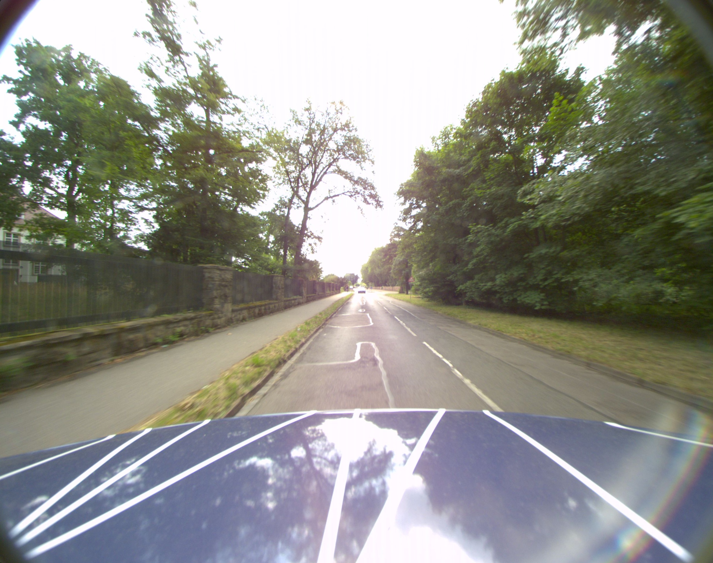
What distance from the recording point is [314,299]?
2392cm

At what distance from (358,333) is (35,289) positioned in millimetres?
7564

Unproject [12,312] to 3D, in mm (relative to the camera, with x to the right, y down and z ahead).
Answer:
(-4801, 390, 3480)

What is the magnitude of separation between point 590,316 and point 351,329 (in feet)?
43.4

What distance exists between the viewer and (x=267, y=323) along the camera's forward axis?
1041 centimetres

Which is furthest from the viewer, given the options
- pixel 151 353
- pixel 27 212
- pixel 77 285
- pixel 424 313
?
pixel 27 212

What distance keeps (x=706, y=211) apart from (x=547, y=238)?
1456cm

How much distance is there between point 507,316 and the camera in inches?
566

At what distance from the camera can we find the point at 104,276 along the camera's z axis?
15.4 feet

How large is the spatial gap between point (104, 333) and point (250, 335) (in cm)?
363

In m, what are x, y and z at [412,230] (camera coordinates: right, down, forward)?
(4.52, -4.48, 20.87)

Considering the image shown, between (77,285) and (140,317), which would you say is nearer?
(77,285)

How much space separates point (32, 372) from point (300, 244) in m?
27.1

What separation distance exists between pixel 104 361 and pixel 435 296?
20.9 metres

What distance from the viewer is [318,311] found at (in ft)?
53.3

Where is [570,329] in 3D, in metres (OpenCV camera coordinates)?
(8.30, 1.76, 9.76)

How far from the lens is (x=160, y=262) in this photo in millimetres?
12385

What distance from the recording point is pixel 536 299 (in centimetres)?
1099

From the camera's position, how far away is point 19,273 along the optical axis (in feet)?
11.5

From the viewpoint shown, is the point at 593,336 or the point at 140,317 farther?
the point at 593,336

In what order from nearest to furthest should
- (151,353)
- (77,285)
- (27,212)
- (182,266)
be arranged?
(77,285) < (151,353) < (182,266) < (27,212)

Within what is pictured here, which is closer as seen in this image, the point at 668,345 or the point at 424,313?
the point at 668,345

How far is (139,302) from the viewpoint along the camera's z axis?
5.48 meters
